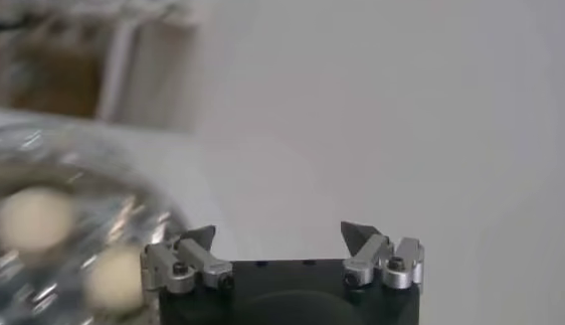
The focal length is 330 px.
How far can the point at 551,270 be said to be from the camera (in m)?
0.335

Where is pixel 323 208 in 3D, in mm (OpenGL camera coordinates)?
(65, -75, -543)

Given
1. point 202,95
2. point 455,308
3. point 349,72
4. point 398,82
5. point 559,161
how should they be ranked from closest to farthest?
point 559,161
point 455,308
point 398,82
point 349,72
point 202,95

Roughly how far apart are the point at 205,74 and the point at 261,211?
42.9cm

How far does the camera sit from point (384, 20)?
0.465 meters

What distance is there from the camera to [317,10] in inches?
22.37

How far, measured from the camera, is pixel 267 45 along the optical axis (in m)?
0.679

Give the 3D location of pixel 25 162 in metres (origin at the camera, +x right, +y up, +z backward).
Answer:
(-0.308, 0.000, -0.381)

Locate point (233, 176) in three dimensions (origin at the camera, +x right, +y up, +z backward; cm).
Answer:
(-11.3, -3.2, -75.8)

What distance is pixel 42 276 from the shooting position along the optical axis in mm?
349

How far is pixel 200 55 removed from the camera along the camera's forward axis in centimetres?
91.3

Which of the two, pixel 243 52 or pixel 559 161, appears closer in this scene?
pixel 559 161

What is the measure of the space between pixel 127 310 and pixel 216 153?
511mm

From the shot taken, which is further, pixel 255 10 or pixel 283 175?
pixel 255 10

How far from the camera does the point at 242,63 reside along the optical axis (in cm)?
75.0

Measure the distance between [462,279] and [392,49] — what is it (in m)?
0.299

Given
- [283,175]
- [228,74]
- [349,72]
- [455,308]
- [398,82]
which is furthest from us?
[228,74]

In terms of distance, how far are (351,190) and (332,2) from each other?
30.7cm

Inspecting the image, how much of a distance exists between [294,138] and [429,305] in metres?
0.335

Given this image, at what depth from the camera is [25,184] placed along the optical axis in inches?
15.02

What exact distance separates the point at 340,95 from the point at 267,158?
21.0cm

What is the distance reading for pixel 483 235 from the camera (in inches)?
14.59

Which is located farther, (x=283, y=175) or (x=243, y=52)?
(x=243, y=52)
